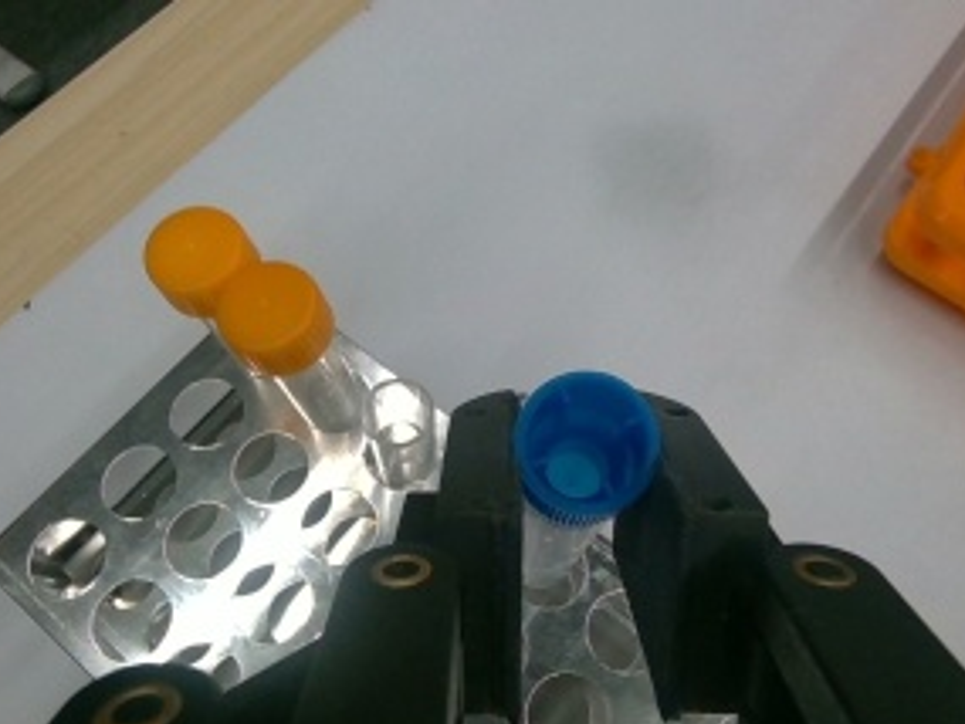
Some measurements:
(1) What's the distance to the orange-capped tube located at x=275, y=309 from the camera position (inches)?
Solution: 5.6 in.
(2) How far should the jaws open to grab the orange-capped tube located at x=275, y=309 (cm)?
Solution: 1.7 cm.
